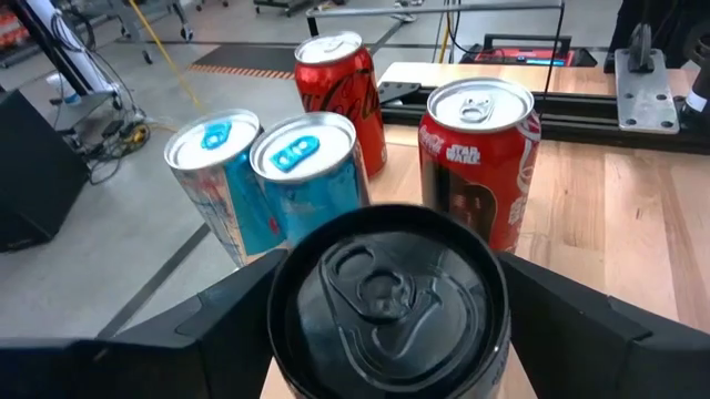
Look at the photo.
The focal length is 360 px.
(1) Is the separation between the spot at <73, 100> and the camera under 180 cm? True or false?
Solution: false
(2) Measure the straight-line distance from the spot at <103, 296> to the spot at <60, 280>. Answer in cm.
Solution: 29.3 cm
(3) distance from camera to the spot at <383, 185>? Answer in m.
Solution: 0.338 m
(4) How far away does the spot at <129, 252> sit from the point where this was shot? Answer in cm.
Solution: 165.0 cm
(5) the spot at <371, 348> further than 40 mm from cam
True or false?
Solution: true
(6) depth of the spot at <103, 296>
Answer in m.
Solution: 1.485 m
